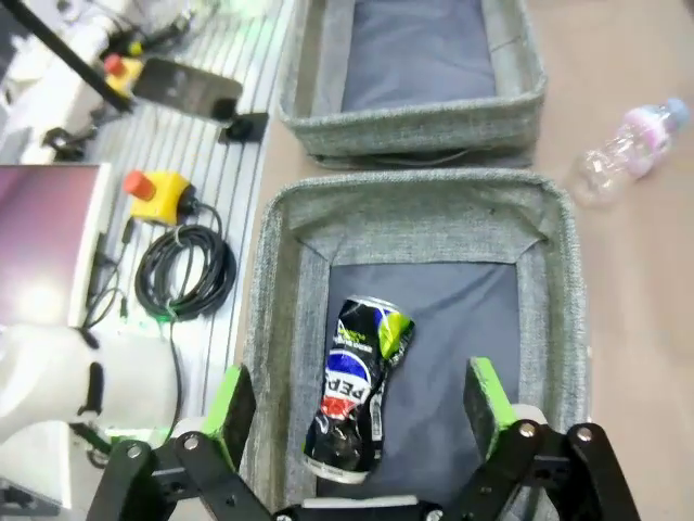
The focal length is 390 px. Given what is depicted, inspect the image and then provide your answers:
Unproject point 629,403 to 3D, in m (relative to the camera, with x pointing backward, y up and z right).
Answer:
(-0.255, -0.113, 0.235)

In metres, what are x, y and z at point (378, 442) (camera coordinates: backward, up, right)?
(-0.272, -0.129, 0.023)

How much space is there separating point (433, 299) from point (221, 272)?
32.1 centimetres

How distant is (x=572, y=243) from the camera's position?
22.7cm

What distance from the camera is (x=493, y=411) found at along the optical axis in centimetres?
10.3

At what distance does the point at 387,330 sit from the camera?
0.272 meters

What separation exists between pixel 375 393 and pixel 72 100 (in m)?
0.851

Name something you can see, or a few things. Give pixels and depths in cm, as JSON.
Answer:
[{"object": "basket", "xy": [412, 194], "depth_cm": 29.4}]

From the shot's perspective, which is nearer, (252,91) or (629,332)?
(629,332)

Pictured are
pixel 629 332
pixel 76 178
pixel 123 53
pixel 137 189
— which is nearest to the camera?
pixel 629 332

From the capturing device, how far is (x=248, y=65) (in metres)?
0.645

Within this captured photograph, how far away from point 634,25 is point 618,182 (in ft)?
0.859

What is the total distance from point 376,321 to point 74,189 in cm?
63.0

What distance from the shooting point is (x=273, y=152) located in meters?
0.401

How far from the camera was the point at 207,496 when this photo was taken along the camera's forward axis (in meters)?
0.073

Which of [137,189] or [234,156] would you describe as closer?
[137,189]

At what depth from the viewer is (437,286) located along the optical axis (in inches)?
12.48

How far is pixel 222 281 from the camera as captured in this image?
0.521m
